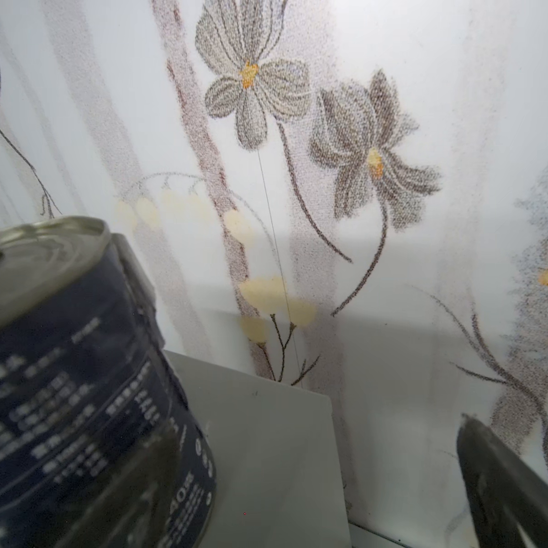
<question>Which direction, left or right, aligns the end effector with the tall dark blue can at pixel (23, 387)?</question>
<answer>left</answer>
